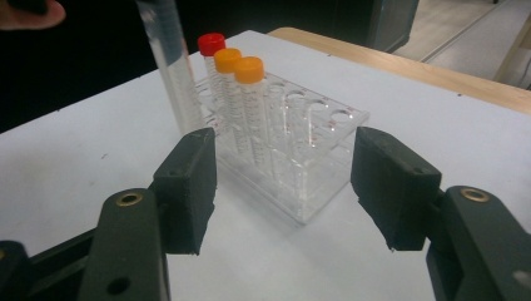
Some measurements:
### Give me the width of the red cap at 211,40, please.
20 mm

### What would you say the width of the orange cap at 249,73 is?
20 mm

